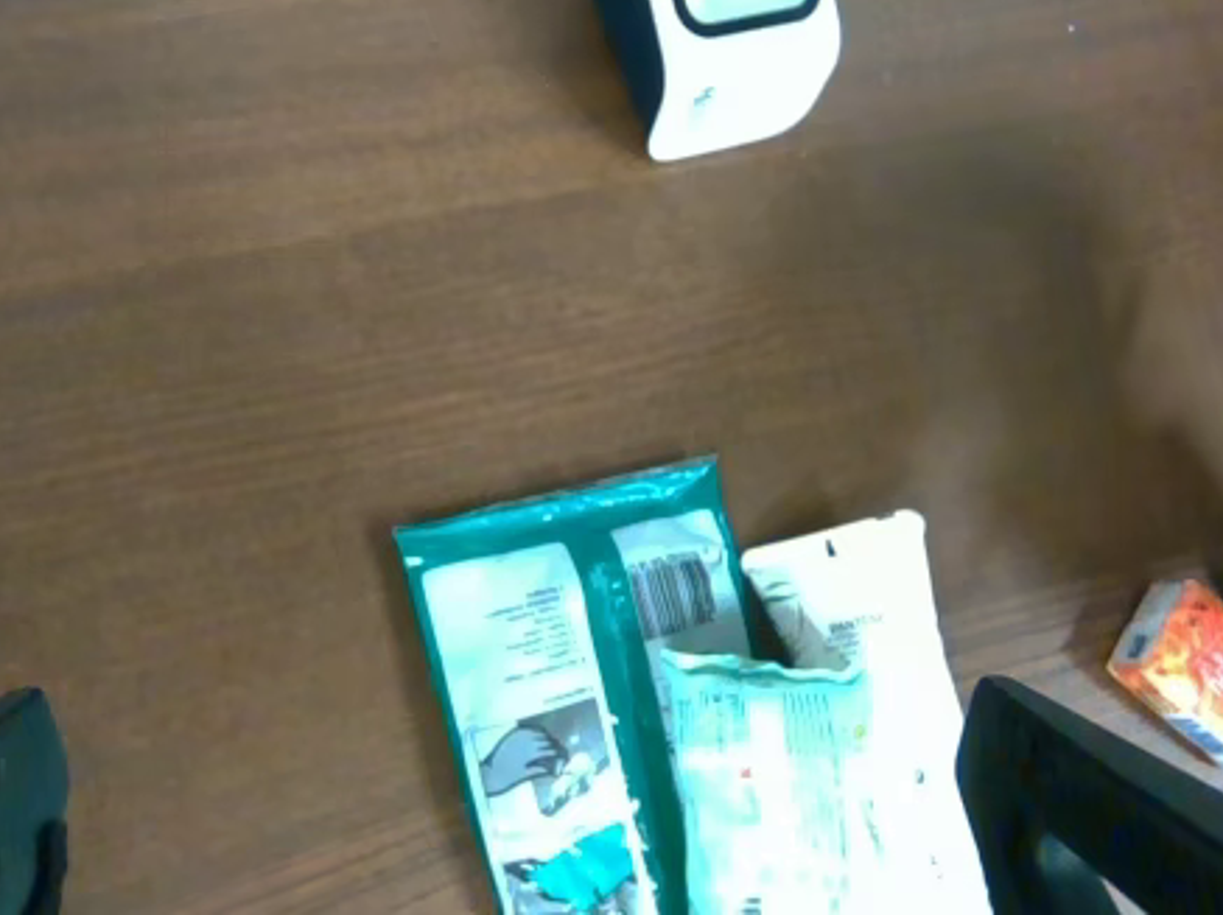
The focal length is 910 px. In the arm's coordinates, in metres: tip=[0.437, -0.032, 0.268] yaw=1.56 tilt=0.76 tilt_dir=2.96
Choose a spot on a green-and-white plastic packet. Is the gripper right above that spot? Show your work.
Green-and-white plastic packet: at (566, 580)
Spot straight below the gripper: (399, 695)
Gap right in the picture: about 0.064 m
Gap up in the picture: about 0.045 m
Picture right, in the arm's axes = (cos(yaw), sin(yaw)) = (cos(1.56), sin(1.56)) = (0.011, 1.000)
Picture up, in the arm's axes = (-sin(yaw), cos(yaw)) = (-1.000, 0.011)
Move = gap right * picture right + gap up * picture up = 0.064 * (0.011, 1.000) + 0.045 * (-1.000, 0.011) = (-0.044, 0.064) m
Goal = tip + move = (0.437, -0.032) + (-0.044, 0.064) = (0.393, 0.032) m
Distance to move = sqrt((-0.044)^2 + 0.064^2) = 0.078 m
Lined up (within 0.02 m)? 0.078 >= 0.02, so no
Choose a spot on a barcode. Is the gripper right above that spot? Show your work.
Barcode: at (673, 591)
Spot straight below the gripper: (399, 695)
Gap right in the picture: about 0.110 m
Gap up in the picture: about 0.042 m
Picture right, in the arm's axes = (cos(yaw), sin(yaw)) = (cos(1.56), sin(1.56)) = (0.011, 1.000)
Picture up, in the arm's axes = (-sin(yaw), cos(yaw)) = (-1.000, 0.011)
Move = gap right * picture right + gap up * picture up = 0.110 * (0.011, 1.000) + 0.042 * (-1.000, 0.011) = (-0.041, 0.110) m
Goal = tip + move = (0.437, -0.032) + (-0.041, 0.110) = (0.396, 0.078) m
Distance to move = sqrt((-0.041)^2 + 0.110^2) = 0.117 m
Lined up (within 0.02 m)? 0.117 >= 0.02, so no
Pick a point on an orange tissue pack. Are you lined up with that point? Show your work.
Orange tissue pack: at (1196, 661)
Spot straight below the gripper: (399, 695)
Gap right in the picture: about 0.347 m
Gap up in the picture: about 0.016 m
Picture right, in the arm's axes = (cos(yaw), sin(yaw)) = (cos(1.56), sin(1.56)) = (0.011, 1.000)
Picture up, in the arm's axes = (-sin(yaw), cos(yaw)) = (-1.000, 0.011)
Move = gap right * picture right + gap up * picture up = 0.347 * (0.011, 1.000) + 0.016 * (-1.000, 0.011) = (-0.012, 0.347) m
Goal = tip + move = (0.437, -0.032) + (-0.012, 0.347) = (0.425, 0.315) m
Distance to move = sqrt((-0.012)^2 + 0.347^2) = 0.347 m
Lined up (within 0.02 m)? 0.347 >= 0.02, so no
